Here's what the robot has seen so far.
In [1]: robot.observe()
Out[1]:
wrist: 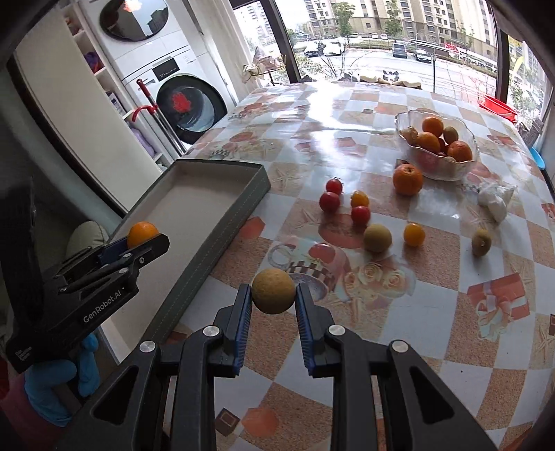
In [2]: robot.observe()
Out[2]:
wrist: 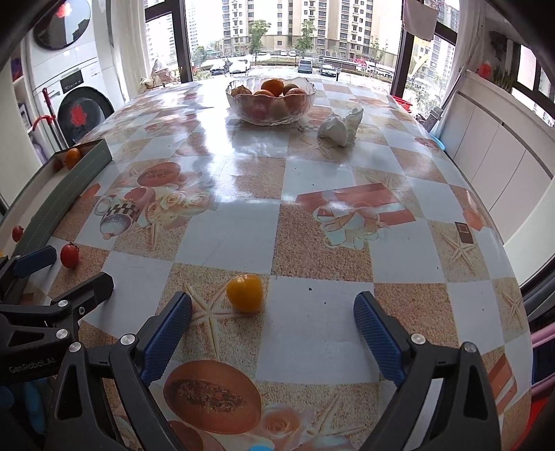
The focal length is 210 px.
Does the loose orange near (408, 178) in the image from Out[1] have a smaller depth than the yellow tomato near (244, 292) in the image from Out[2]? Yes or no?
no
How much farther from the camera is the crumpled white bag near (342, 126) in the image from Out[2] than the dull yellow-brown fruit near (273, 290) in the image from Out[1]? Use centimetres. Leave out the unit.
9
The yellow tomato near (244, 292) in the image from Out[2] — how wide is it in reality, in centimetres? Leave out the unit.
2
